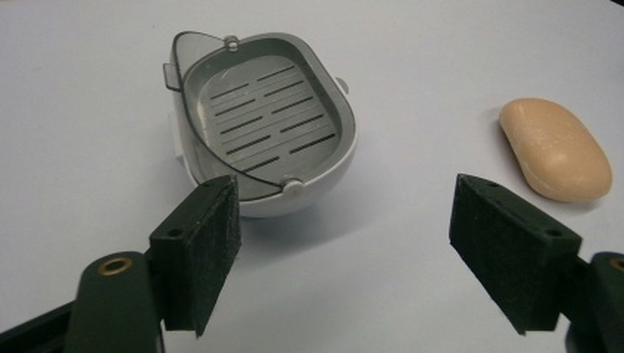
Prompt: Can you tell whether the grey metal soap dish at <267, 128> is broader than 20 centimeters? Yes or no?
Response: No

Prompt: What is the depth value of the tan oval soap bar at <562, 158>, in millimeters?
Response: Roughly 199 millimeters from the viewpoint.

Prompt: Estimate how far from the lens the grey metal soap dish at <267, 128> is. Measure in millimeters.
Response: Maybe 178 millimeters.

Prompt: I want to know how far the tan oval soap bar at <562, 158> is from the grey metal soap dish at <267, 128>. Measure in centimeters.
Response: The distance is about 18 centimeters.

